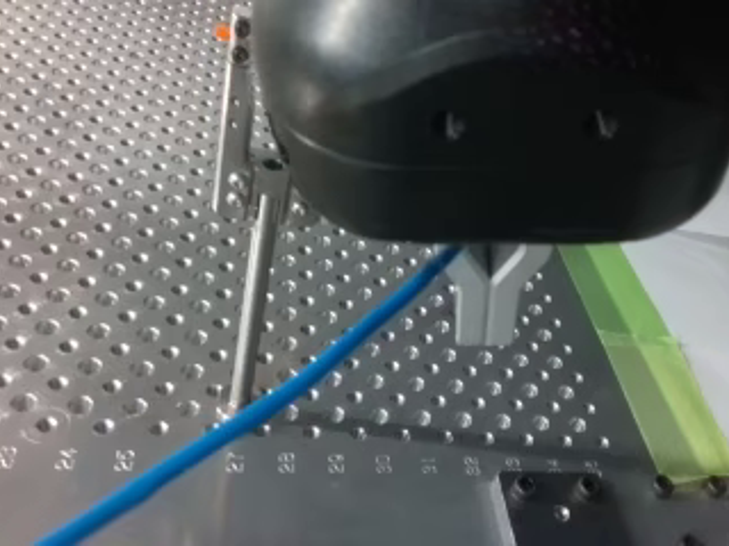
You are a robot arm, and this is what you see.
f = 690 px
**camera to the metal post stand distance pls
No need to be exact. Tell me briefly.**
Its depth is about 22 cm.

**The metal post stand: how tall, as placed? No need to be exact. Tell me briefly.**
It stands 11 cm high.

